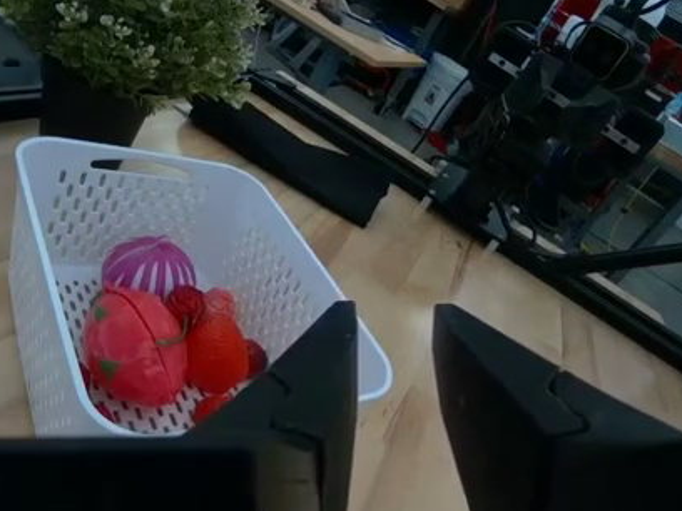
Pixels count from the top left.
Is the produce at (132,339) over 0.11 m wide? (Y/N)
N
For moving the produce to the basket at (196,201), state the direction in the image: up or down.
up
